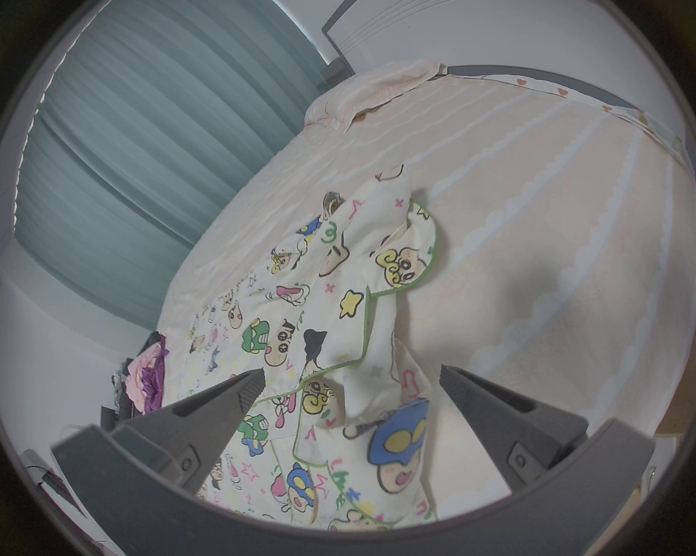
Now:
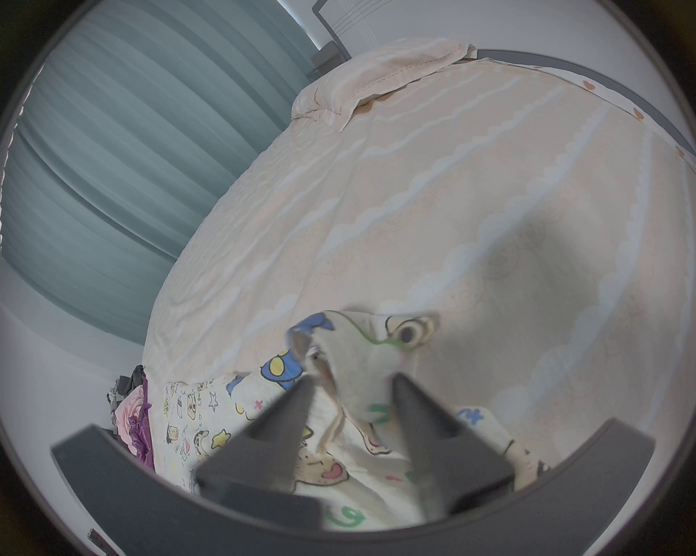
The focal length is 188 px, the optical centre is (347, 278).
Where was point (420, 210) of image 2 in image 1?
[377, 167]
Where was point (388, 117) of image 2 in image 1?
[373, 124]
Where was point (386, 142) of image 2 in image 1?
[369, 139]
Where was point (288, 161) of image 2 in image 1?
[305, 154]
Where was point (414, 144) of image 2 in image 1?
[382, 140]
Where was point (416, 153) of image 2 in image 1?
[382, 144]
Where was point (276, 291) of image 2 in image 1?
[303, 213]
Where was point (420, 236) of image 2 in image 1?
[376, 176]
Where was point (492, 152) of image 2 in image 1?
[420, 138]
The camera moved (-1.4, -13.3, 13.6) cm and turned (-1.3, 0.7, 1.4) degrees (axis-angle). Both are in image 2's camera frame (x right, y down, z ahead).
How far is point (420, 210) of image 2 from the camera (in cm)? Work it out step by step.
Match in image 1: (377, 167)
Lens distortion: too large to triangulate
Depth by eye ≈ 13.2 cm
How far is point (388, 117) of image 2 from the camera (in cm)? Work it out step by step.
Match in image 1: (373, 124)
Lens distortion: too large to triangulate
Depth by eye ≈ 22.8 cm
